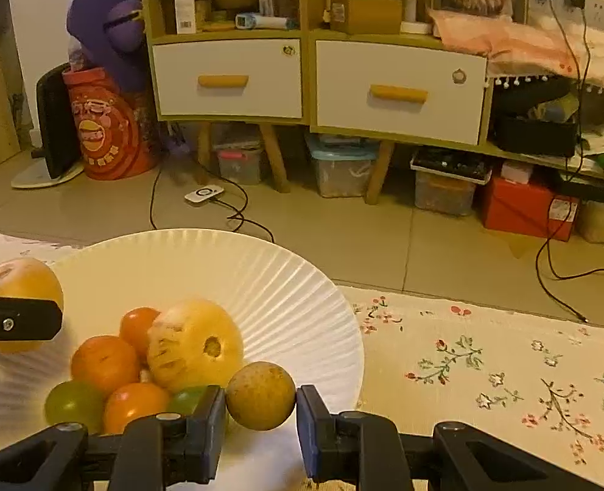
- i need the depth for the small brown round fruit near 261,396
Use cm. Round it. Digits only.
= 13
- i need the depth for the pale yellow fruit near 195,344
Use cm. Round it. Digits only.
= 21
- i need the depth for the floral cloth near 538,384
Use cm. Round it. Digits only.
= 23
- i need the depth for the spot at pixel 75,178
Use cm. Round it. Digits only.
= 129
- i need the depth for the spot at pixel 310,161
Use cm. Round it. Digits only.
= 118
